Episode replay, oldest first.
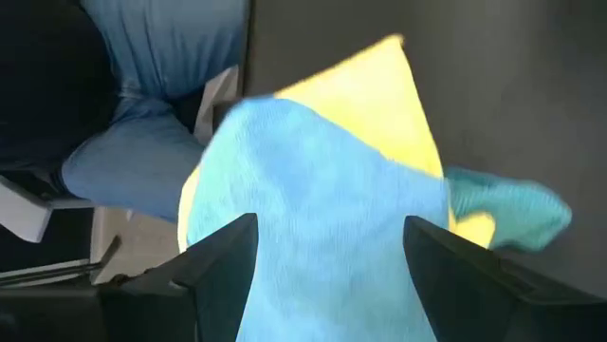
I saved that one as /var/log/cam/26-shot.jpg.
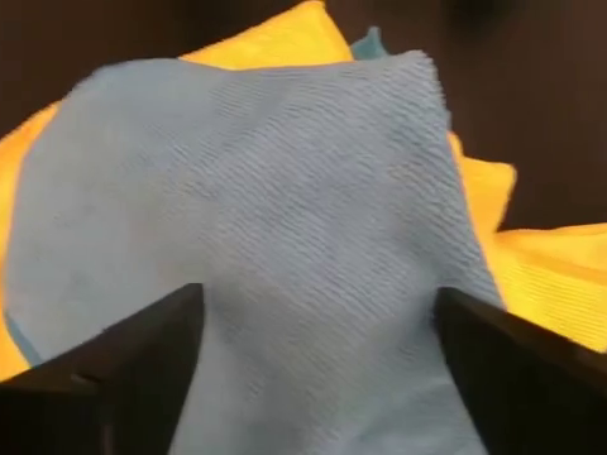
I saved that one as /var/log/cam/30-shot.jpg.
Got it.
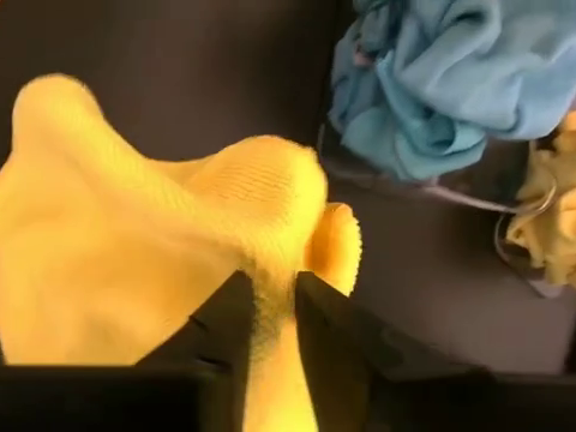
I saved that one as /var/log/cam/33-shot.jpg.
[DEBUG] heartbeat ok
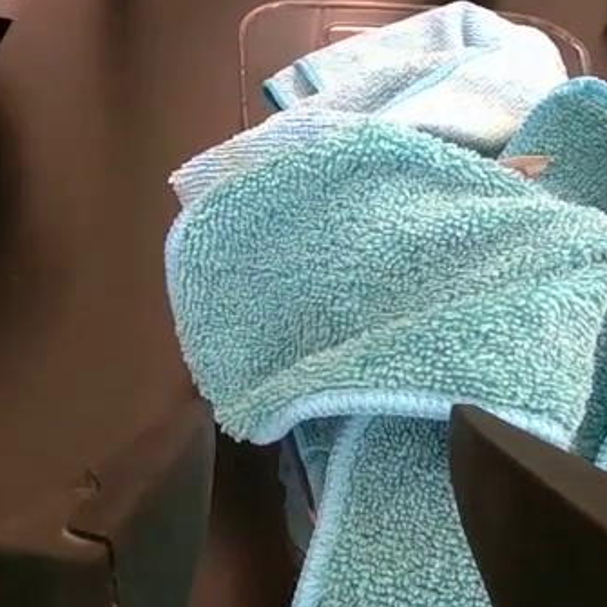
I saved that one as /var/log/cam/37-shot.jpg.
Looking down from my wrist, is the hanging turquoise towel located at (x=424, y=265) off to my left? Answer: No.
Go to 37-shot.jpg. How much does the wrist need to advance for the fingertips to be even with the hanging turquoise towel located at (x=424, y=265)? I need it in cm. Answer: 6.1 centimetres.
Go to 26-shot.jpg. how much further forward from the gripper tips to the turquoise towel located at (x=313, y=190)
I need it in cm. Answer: 5.8 centimetres.
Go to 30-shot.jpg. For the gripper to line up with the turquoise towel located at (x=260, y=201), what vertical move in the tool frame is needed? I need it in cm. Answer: Up: 2.4 centimetres.
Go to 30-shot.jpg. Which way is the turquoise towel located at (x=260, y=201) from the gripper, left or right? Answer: Left.
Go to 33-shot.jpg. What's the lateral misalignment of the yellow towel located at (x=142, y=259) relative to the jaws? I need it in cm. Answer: Left: 3.9 centimetres.
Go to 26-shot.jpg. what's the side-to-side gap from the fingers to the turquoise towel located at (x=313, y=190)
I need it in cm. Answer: Left: 0.6 centimetres.
